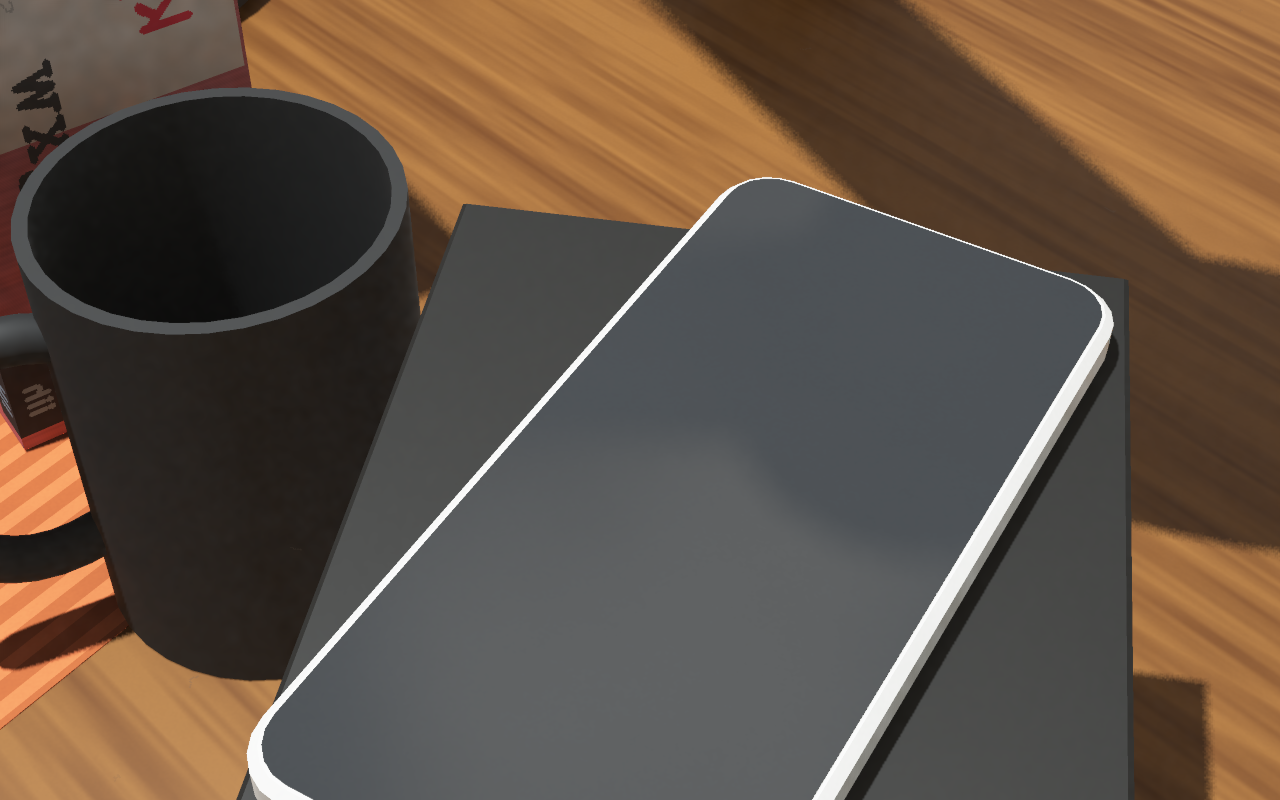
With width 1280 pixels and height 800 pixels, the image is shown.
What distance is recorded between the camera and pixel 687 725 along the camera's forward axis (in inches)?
9.71

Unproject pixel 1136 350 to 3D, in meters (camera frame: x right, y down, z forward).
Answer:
(0.125, -0.012, 0.483)

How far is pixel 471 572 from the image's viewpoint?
0.868ft

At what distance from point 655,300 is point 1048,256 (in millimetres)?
231

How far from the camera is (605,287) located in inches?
12.58

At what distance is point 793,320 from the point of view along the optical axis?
302 mm

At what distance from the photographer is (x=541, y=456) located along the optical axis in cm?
28.0

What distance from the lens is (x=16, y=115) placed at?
40.0cm

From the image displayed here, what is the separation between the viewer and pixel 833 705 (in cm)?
24.9

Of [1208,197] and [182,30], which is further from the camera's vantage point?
[1208,197]

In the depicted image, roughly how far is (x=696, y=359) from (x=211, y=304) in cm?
16.7

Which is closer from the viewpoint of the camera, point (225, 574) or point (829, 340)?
point (829, 340)

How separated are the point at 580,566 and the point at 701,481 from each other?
23 mm

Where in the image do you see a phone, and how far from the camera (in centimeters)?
(709,527), 27.1 centimeters

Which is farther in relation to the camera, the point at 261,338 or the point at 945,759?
the point at 261,338

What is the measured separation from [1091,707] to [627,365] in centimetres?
8.6

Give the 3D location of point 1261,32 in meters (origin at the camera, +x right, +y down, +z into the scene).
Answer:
(0.189, -0.112, 0.585)

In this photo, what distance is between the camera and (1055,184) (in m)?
0.531
